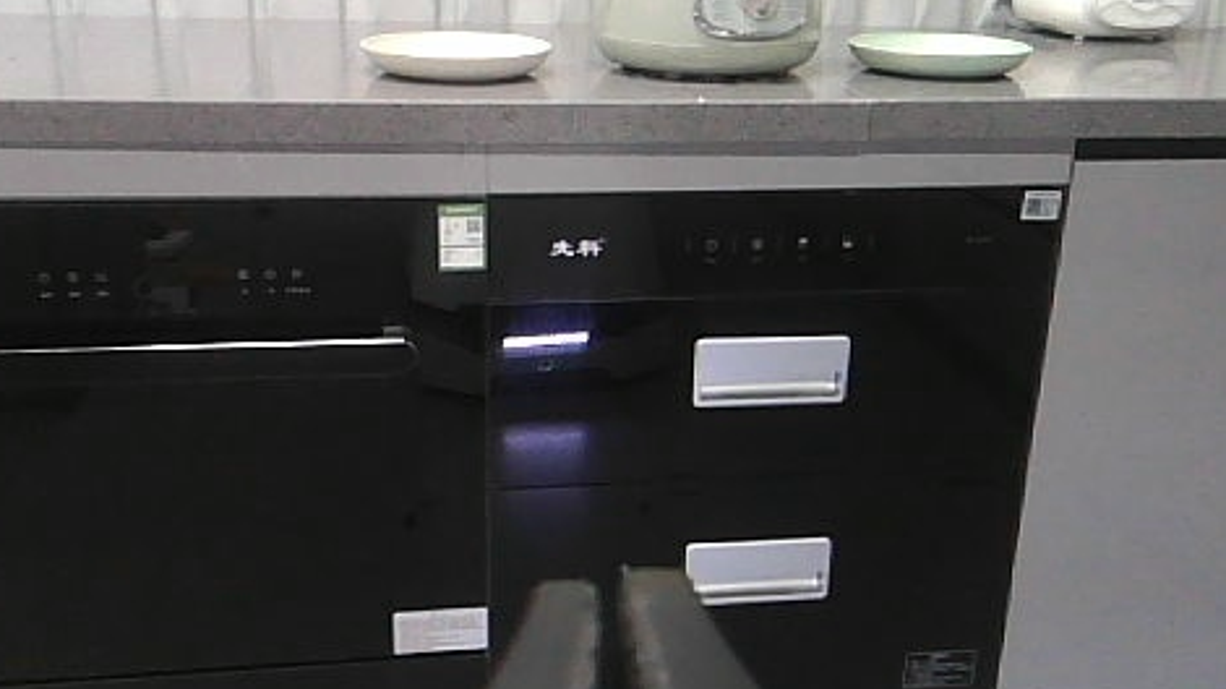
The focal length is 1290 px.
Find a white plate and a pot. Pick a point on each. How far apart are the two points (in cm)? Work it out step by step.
White plate: at (460, 63), depth ≈ 125.9 cm
Pot: at (702, 11), depth ≈ 127.8 cm
Difference in the image plane ≈ 24.4 cm
Depth difference = 127.8 - 125.9 = 1.9 cm
Straight-line distance = sqrt(difference in the image plane^2 + depth difference^2) = sqrt(24.4^2 + 1.9^2) = 24.5 cm
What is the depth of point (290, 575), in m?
1.333
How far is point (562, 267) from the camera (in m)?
1.265
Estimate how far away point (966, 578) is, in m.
1.466
